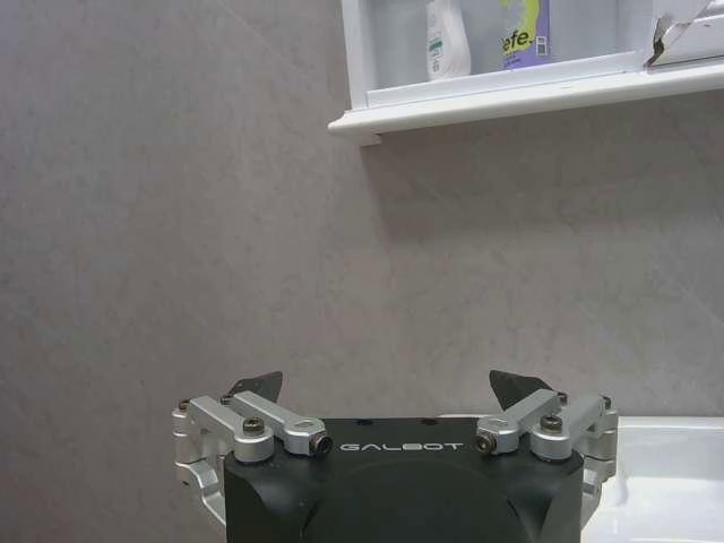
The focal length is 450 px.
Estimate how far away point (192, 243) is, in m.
0.658
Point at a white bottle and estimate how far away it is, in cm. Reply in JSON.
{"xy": [448, 50], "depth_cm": 45.4}
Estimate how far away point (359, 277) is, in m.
0.608
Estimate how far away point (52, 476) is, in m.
0.809
